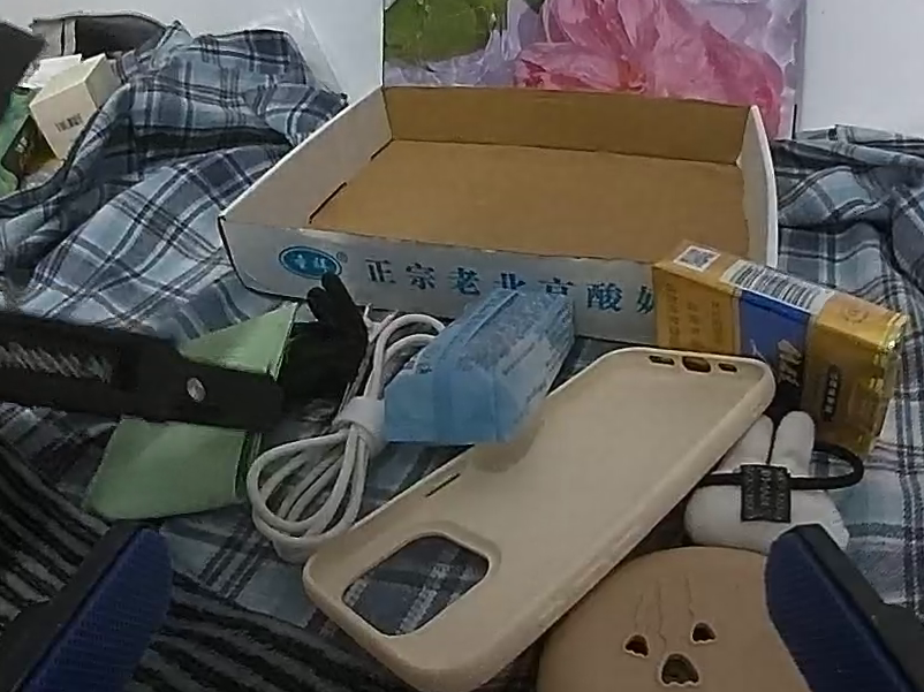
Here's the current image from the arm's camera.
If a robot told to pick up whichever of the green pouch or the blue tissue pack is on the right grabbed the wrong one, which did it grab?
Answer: the green pouch
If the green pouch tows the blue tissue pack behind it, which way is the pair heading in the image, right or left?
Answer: left
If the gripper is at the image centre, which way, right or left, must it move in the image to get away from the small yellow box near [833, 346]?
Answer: left
